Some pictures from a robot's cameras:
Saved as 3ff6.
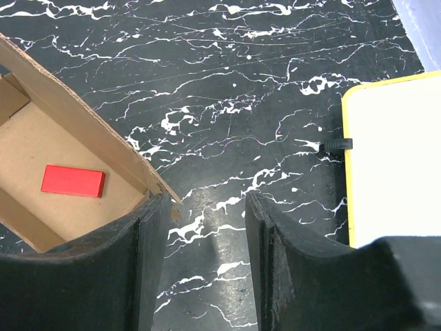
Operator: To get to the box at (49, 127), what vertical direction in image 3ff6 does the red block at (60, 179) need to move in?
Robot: up
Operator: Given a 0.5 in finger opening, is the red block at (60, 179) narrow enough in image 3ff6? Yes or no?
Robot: no
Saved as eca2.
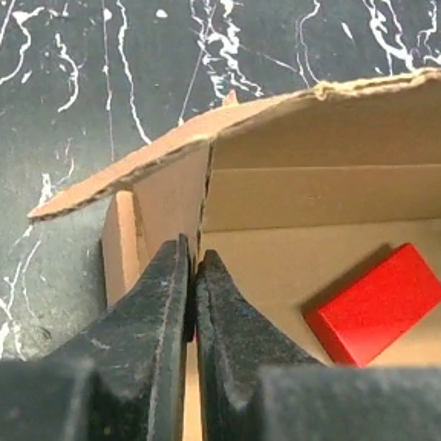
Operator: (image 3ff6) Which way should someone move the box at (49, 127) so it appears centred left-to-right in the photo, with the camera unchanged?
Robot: right
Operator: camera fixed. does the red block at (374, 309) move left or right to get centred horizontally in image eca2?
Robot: left
